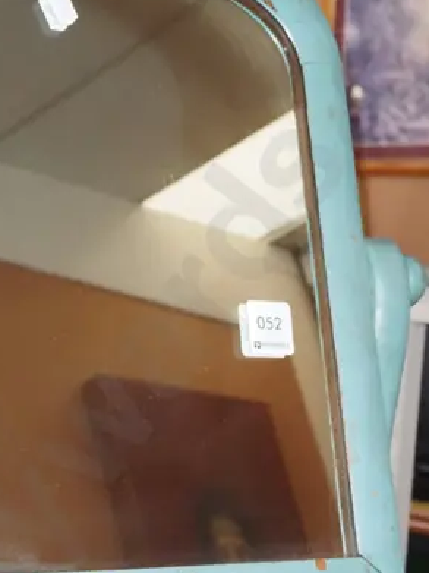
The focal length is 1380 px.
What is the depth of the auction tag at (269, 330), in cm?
87.0
